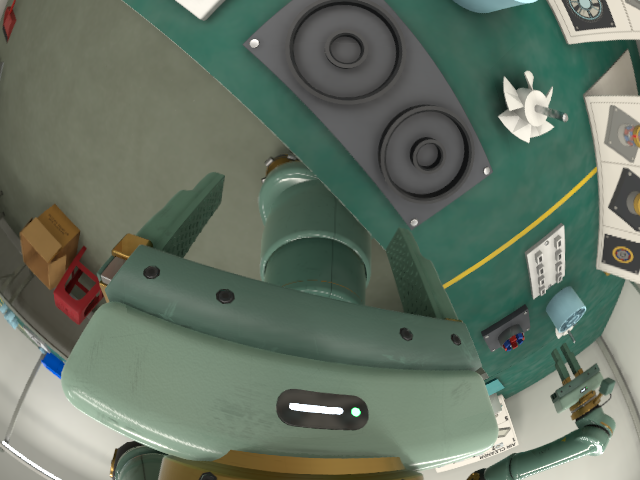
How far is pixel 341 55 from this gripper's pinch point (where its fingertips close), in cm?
13.8

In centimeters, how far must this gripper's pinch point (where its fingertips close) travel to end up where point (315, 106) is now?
10.7

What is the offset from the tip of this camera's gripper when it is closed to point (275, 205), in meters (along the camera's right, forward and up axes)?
(-0.136, 0.637, 0.094)

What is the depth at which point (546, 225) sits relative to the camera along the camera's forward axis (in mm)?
269

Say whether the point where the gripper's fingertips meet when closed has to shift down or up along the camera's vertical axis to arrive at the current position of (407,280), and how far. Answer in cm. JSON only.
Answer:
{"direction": "down", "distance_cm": 3.7}

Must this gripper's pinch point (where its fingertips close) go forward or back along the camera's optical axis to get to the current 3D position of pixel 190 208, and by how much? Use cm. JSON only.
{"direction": "back", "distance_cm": 5.1}

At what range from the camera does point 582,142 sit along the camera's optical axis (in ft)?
0.624

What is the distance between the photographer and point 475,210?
0.261m

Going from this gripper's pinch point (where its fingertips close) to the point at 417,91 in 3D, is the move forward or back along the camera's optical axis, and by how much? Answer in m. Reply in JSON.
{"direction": "forward", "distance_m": 0.030}

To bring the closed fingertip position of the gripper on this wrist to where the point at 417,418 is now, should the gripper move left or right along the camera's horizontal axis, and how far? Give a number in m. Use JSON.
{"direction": "right", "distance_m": 0.028}

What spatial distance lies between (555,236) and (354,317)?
0.413 metres

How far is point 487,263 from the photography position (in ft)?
1.016

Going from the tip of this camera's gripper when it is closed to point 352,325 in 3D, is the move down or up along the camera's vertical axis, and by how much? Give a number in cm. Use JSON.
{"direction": "down", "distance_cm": 3.8}

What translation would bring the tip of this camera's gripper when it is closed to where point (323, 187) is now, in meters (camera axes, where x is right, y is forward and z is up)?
(0.016, 0.615, 0.146)

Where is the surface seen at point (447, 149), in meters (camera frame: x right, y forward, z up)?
(0.123, 0.211, 0.087)

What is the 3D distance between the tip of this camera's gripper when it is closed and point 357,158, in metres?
0.099

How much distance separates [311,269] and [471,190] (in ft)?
1.197

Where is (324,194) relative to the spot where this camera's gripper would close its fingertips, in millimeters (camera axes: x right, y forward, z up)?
(19, 577, 117)

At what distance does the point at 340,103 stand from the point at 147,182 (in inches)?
50.51

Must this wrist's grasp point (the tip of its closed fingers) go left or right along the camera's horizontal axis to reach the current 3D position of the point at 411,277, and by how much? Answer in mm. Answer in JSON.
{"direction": "right", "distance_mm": 53}
